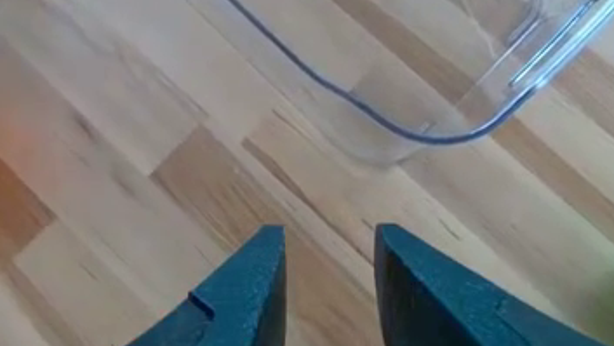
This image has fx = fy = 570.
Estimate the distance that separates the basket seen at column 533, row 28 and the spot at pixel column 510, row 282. 5.4 in
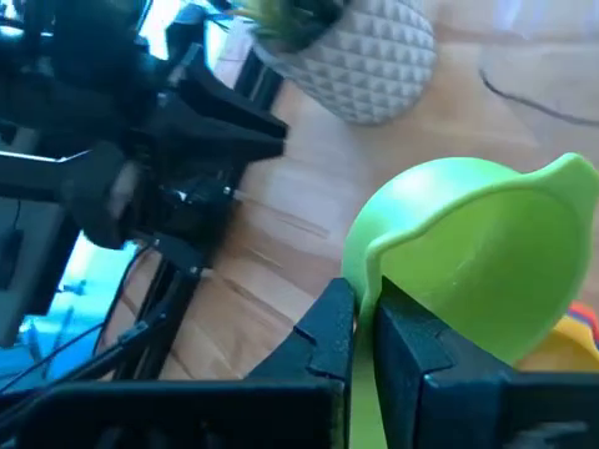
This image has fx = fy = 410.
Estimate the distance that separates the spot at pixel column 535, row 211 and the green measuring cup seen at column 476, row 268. 1.1 in
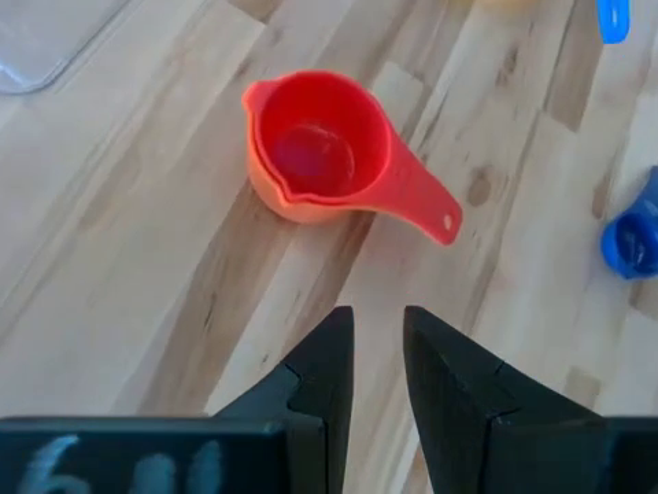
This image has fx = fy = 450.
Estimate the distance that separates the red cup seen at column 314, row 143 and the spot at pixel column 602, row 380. 11.0 in
